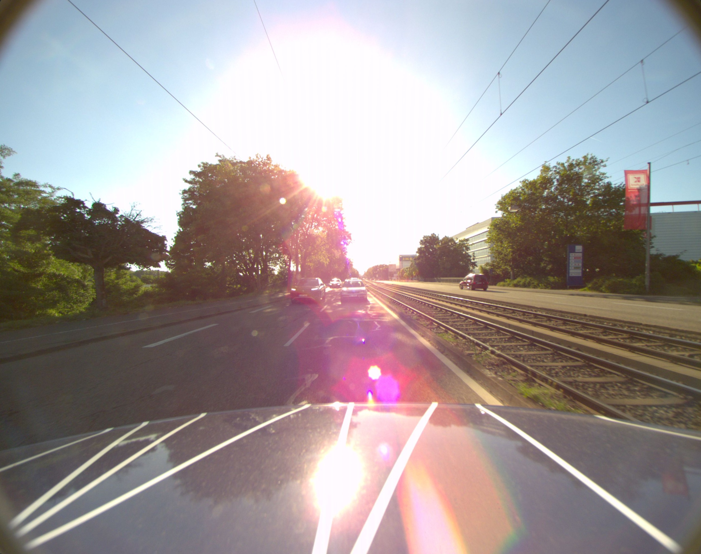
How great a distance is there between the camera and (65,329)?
312 inches

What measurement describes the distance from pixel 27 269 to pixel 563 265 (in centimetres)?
5259

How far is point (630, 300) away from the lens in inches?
644

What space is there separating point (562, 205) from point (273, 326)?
1193 inches

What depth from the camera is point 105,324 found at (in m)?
8.80

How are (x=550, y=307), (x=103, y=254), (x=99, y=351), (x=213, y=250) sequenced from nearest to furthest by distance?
(x=99, y=351) → (x=103, y=254) → (x=550, y=307) → (x=213, y=250)

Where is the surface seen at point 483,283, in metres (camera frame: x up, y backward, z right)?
(-0.42, -25.98, 13.93)

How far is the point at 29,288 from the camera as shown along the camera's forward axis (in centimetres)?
1727

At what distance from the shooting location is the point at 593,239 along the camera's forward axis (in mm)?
30066

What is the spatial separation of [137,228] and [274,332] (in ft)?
33.8

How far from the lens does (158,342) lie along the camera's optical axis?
272 inches

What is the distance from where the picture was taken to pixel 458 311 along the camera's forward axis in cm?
1150

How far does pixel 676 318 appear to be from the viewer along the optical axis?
9760 mm

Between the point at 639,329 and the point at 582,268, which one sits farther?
the point at 582,268

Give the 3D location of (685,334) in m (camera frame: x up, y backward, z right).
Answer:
(-1.54, -6.97, 9.45)

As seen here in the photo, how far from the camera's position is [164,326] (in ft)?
28.4

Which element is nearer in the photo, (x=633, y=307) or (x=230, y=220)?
(x=633, y=307)

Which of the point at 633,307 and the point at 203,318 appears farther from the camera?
the point at 633,307

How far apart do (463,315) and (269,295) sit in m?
16.3

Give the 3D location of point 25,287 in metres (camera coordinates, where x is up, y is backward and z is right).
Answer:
(-0.55, -17.16, -22.74)

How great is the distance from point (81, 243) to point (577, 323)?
18983mm

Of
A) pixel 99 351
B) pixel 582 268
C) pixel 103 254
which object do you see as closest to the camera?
pixel 99 351

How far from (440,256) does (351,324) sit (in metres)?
75.3
